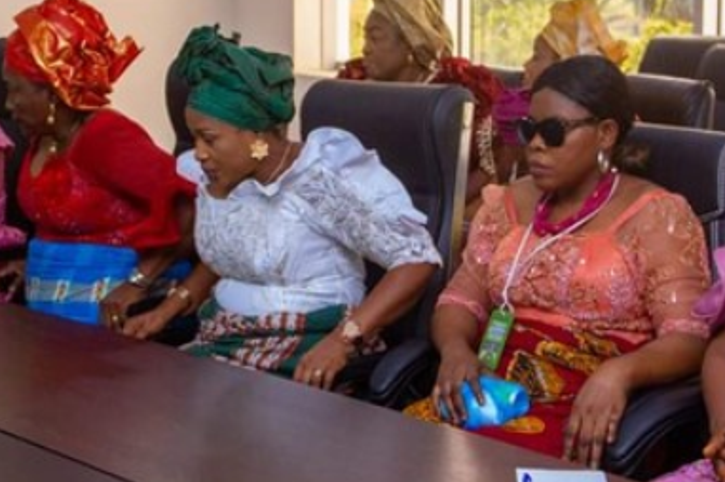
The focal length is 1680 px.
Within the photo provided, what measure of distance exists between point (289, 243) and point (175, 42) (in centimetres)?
520

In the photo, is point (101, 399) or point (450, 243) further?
point (450, 243)

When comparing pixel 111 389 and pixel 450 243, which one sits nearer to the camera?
pixel 111 389

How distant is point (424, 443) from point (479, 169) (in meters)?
2.38

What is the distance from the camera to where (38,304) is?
152 inches

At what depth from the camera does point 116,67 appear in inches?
150

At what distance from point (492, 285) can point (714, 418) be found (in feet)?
1.85

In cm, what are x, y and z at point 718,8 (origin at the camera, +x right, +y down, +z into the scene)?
(143, -94, 678)

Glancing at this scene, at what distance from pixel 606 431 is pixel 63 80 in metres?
1.55

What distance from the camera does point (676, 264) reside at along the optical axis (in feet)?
9.65

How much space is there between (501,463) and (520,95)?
2.26 metres

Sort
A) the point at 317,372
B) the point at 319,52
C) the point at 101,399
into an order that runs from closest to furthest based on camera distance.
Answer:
the point at 101,399 < the point at 317,372 < the point at 319,52

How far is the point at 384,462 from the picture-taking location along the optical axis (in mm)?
2154

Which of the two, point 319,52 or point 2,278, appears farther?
point 319,52

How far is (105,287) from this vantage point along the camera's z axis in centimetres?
378

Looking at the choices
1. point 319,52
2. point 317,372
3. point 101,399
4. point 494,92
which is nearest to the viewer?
point 101,399

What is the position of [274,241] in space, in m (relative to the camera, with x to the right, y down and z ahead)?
(-0.17, 0.00, 3.33)

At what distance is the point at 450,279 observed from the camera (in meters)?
3.34

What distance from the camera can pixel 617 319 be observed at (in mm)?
3014

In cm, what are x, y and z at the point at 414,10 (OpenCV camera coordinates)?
(16, -72, 526)

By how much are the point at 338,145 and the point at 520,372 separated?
0.60 m

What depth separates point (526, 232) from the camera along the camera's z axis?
3.13 m

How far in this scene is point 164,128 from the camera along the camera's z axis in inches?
332
